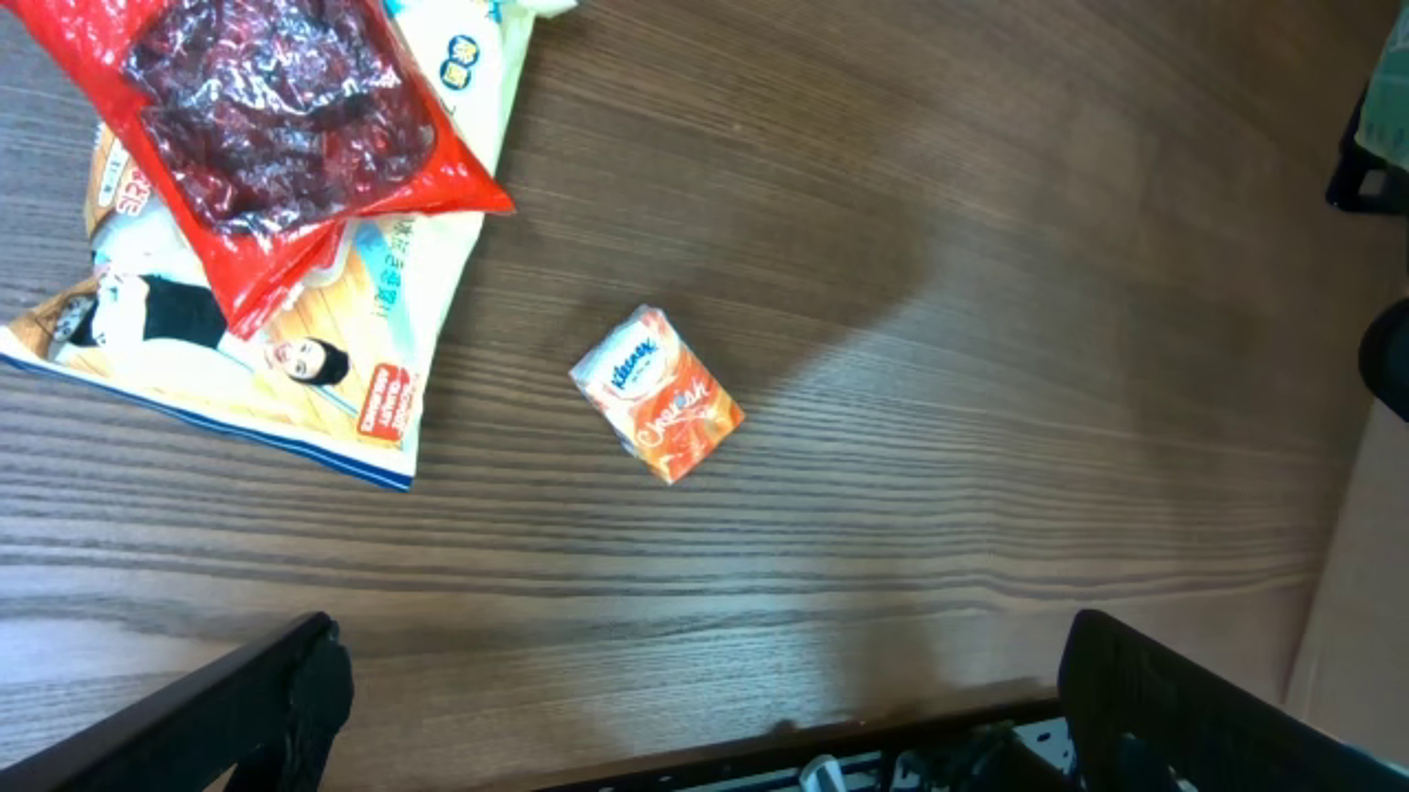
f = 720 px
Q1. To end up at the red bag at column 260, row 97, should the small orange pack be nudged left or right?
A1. left

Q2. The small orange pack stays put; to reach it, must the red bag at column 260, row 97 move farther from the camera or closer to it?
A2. farther

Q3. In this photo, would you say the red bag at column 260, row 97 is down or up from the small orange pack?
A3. up

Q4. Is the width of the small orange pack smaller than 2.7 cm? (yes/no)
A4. no

